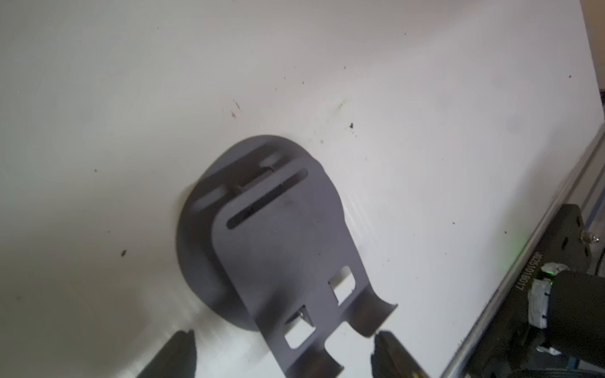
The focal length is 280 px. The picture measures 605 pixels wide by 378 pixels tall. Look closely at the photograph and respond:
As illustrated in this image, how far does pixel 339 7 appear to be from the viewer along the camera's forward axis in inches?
6.10

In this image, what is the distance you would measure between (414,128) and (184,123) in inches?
5.51

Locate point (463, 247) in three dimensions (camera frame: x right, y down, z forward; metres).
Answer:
(0.116, 0.040, 0.215)

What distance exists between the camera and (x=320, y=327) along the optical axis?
0.433ft

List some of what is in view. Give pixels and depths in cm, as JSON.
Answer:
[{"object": "phone stand", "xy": [289, 248], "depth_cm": 12.2}]

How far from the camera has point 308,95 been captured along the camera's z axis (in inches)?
5.74

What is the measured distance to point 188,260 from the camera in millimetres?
118

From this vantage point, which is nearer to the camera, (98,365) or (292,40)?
(98,365)

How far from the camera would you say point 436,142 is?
197mm

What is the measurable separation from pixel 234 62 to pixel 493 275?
0.243 m

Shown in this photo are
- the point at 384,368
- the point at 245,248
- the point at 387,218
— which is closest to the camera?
the point at 384,368

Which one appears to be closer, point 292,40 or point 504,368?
point 292,40

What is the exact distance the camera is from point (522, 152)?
256 mm

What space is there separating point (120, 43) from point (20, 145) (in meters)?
0.048

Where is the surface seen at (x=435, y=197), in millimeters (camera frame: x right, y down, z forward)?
(89, 5, 198)

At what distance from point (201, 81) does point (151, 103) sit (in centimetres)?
2.2

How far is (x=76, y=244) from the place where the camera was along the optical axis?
9.8 cm

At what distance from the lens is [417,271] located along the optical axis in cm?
19.1
